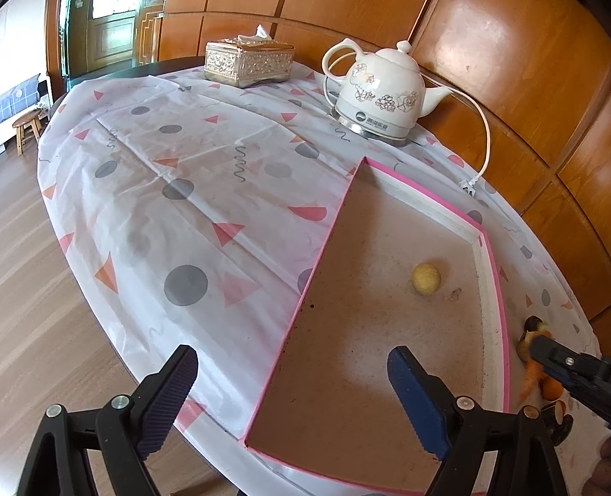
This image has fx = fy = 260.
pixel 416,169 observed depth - 34.1 centimeters
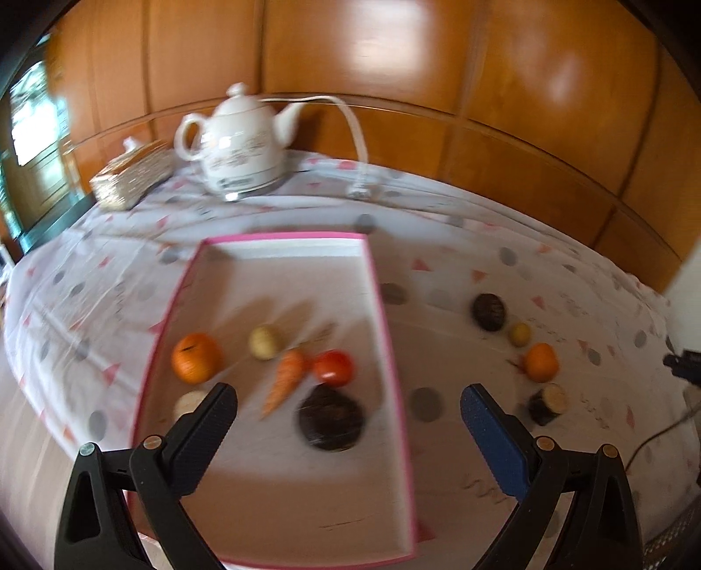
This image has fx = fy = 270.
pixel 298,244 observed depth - 29.0 centimeters
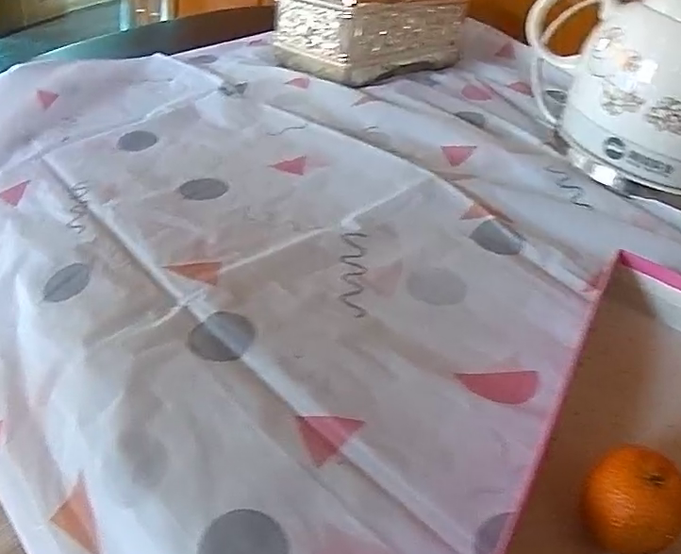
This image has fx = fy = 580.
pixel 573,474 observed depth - 19.7 centimeters
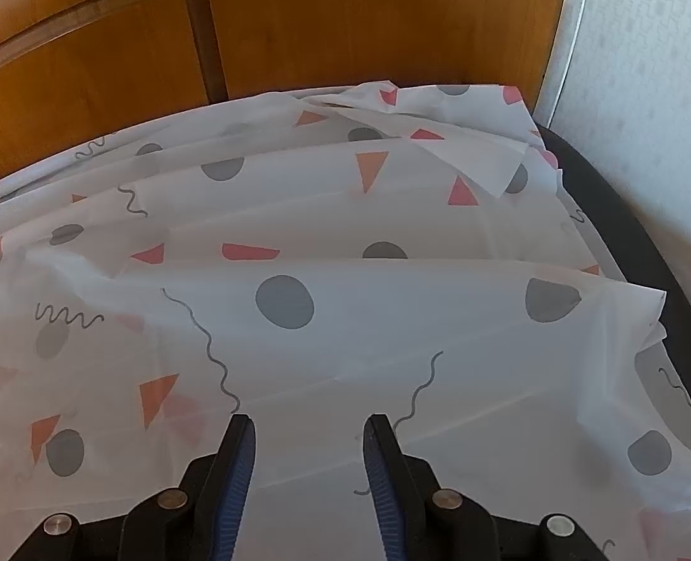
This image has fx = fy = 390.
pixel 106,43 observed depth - 24.5 centimeters
